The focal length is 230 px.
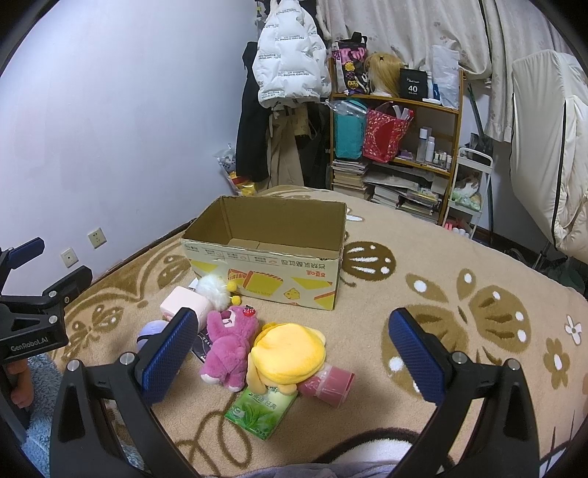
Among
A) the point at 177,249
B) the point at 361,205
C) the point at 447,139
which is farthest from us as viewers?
the point at 447,139

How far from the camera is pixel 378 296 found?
351 mm

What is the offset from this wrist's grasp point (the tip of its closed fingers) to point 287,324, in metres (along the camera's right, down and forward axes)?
(-0.008, 0.063, 0.139)

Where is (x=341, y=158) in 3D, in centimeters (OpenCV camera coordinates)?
(27.0, -48.0, 118.9)

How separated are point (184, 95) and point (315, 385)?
138.2 cm

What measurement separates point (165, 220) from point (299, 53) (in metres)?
1.142

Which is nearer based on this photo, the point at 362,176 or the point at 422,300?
the point at 422,300

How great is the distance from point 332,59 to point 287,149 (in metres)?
0.586

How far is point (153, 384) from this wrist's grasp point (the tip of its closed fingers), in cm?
8.9

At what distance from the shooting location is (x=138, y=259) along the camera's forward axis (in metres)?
0.470

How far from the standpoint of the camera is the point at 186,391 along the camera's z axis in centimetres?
22.9

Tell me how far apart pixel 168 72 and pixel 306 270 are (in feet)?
4.229

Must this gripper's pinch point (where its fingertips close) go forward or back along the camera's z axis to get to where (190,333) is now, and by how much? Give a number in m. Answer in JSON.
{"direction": "back", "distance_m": 0.038}

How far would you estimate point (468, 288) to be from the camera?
33.4 centimetres

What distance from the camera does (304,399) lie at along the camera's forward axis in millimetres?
228

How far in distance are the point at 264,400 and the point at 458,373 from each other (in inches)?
8.60

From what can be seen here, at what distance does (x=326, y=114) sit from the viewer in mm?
1210

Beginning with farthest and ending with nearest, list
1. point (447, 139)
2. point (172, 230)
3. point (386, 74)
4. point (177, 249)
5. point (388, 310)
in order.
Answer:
point (172, 230)
point (447, 139)
point (386, 74)
point (177, 249)
point (388, 310)

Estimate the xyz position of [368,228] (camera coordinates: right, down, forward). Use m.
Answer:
(0.176, -0.037, 0.514)

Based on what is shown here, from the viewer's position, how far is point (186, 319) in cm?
9.0

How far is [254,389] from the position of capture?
0.642ft

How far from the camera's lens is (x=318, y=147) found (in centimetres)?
128.9

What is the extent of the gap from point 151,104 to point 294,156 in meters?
0.869

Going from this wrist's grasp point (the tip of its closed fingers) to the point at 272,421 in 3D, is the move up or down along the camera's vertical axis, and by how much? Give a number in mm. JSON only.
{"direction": "down", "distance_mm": 154}

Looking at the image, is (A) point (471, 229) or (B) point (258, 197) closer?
(B) point (258, 197)

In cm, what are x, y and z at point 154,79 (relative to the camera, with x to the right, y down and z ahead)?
(-72.9, -85.6, 77.9)

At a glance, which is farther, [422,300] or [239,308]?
[422,300]
